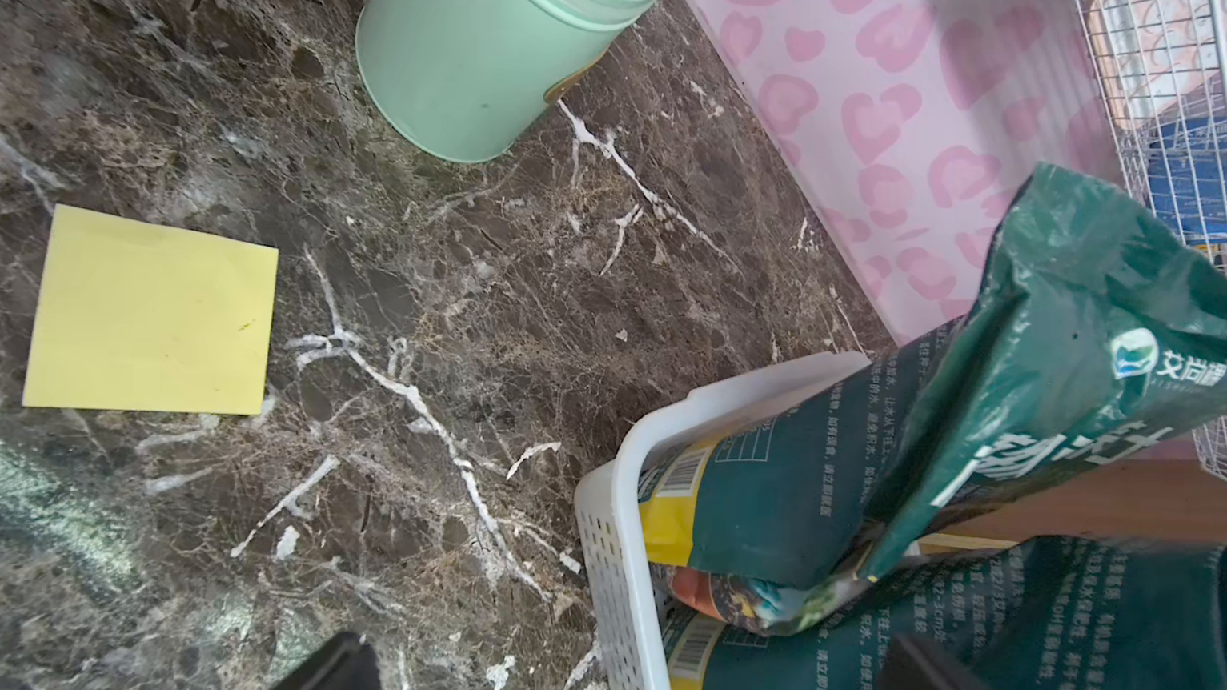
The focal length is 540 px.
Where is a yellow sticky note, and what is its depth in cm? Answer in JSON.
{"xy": [152, 328], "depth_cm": 23.3}
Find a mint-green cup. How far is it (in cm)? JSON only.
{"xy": [488, 22], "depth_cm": 23.4}
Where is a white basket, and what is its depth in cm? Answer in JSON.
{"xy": [723, 405], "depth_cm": 29.6}
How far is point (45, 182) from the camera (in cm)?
22.2
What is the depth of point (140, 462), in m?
0.23
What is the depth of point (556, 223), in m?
0.38
